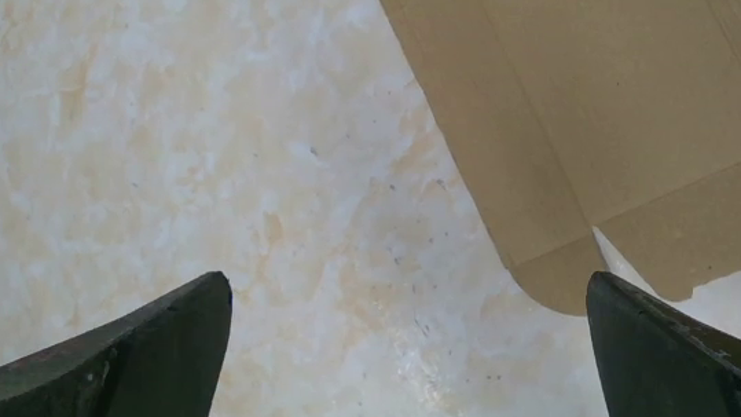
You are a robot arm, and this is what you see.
### Does the cardboard located at (664, 19) lie on the left-hand or right-hand side of the gripper?
right

### 10 cm forward along the gripper axis — would that still leave it short of the cardboard located at (664, 19)? (Y/N)
Y

